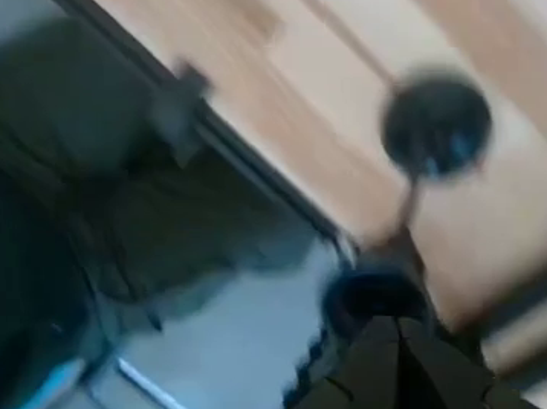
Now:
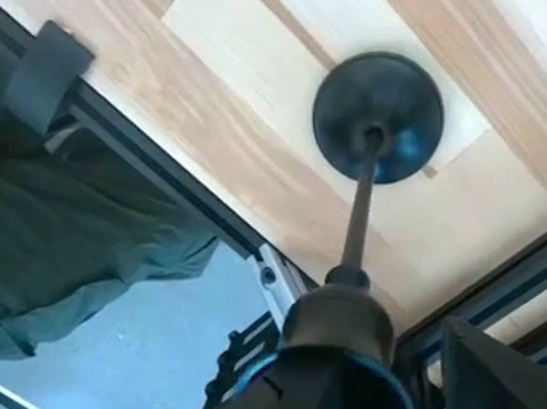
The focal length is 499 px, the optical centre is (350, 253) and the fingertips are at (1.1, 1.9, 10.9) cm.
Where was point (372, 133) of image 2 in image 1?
[427, 139]
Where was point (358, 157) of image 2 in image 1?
[416, 165]
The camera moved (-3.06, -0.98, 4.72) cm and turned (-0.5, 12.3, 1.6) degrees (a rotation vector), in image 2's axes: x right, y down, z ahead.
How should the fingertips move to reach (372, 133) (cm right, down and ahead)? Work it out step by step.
Match in image 1: (427, 139)
Lens distortion: small
Without the rotation = (427, 139) rotated by (0.5, -12.3, -1.6) degrees = (316, 135)
Shift in x = 316 - 372 = -56 px
Pixels from centre = 316 - 350 = -34 px
Depth = (focal length * move right - pixels from centre * move ahead) / shift = (499 * (-3.06) - (-34) * 4.72) / (-56) = (-1526.94 - (-160.48)) / (-56) = -1366.46 / (-56) = 24.4 cm
Right of the camera = (x - centre x) * depth / focal length = (372 - 350) * 24.4 / 499 = 1.1 cm
Down from the camera = (y - centre y) * depth / focal length = (133 - 253) * 24.4 / 499 = -5.9 cm
From the fingertips = (right, down, depth) - fingertips = (1.1, -5.9, 24.4) - (1.1, 1.9, 10.9) = (0.0, -7.8, 13.5) cm
Would closing now pinch that exact spot? no
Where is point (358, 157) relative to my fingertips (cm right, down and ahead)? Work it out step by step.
Match in image 1: (416, 165)
Lens distortion: small
Without the rotation = (416, 165) rotated by (0.5, -12.3, -1.6) degrees = (306, 161)
Shift in x = 306 - 358 = -52 px
Pixels from centre = 306 - 350 = -44 px
Depth = (focal length * move right - pixels from centre * move ahead) / shift = (499 * (-3.06) - (-44) * 4.72) / (-52) = (-1526.94 - (-207.68)) / (-52) = -1319.26 / (-52) = 25.4 cm
Right of the camera = (x - centre x) * depth / focal length = (358 - 350) * 25.4 / 499 = 0.4 cm
Down from the camera = (y - centre y) * depth / focal length = (157 - 253) * 25.4 / 499 = -4.9 cm
From the fingertips = (right, down, depth) - fingertips = (0.4, -4.9, 25.4) - (1.1, 1.9, 10.9) = (-0.7, -6.8, 14.5) cm
Would closing now pinch that exact spot? no
